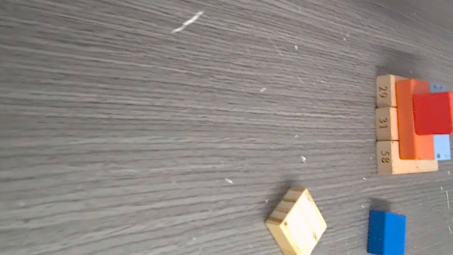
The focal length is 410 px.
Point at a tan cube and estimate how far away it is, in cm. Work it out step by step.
Position in the image: (297, 225)
Edges: (281, 198), (312, 250)
Size in the image = √((312 − 281)² + (250 − 198)²) = 61 px
True size ≈ 3.5 cm
Distance from the camera = focal length × true size / size in the image = 410 × 3.5 / 61 = 23.5 cm
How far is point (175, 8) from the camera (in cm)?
21.8
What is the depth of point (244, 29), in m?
0.249
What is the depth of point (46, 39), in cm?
17.4
